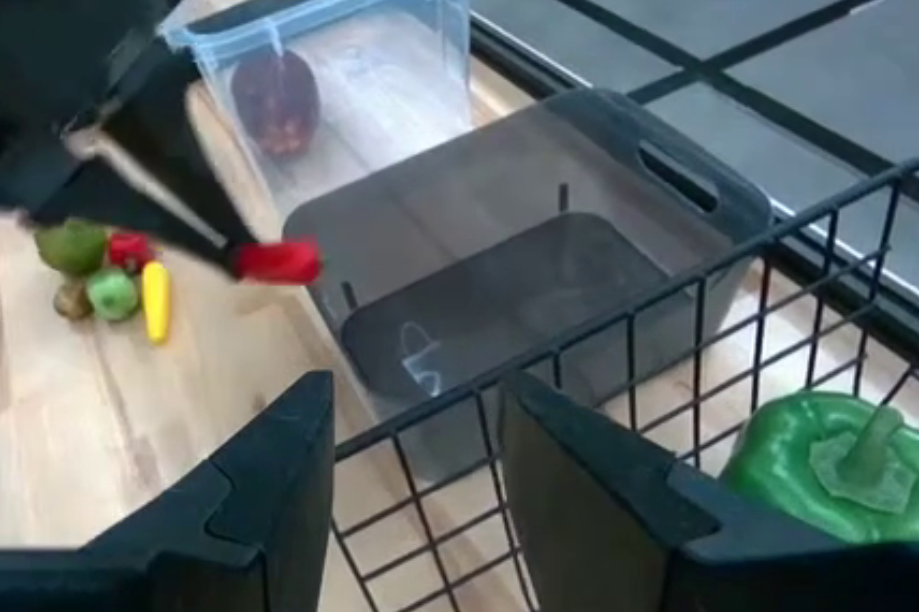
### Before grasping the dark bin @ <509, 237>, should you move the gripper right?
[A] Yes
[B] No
A

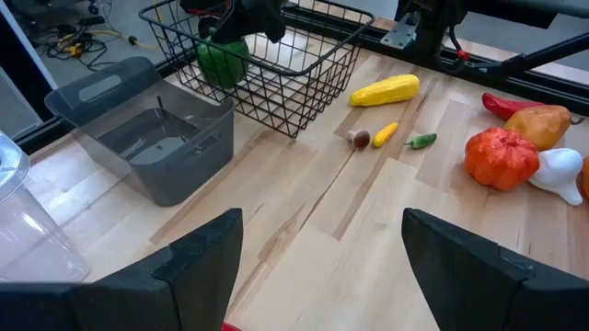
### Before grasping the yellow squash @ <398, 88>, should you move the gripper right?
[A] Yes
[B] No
A

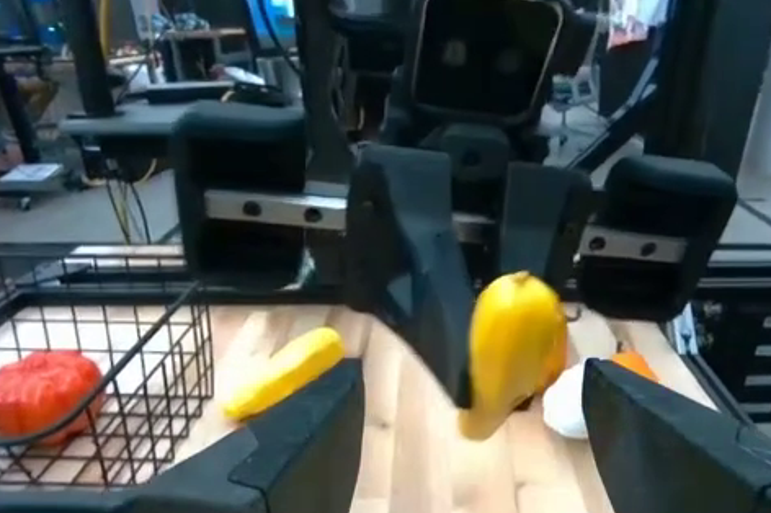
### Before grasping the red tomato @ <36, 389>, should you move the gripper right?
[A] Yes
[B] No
B

